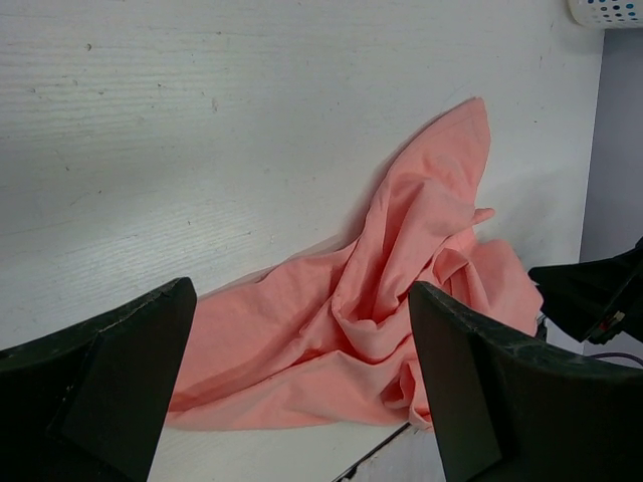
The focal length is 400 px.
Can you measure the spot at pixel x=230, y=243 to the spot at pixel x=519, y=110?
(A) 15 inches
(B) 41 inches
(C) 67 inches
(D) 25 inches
(A)
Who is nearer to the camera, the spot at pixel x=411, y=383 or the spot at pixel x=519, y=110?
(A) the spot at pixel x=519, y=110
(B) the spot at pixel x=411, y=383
(B)
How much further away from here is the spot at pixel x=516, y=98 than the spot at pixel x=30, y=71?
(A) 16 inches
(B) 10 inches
(B)
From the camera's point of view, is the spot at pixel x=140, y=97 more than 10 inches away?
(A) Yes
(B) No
(B)
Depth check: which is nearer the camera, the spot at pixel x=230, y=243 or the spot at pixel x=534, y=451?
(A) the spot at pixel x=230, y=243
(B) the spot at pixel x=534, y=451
(B)
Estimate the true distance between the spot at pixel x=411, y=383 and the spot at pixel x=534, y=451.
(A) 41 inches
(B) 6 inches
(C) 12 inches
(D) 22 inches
(C)
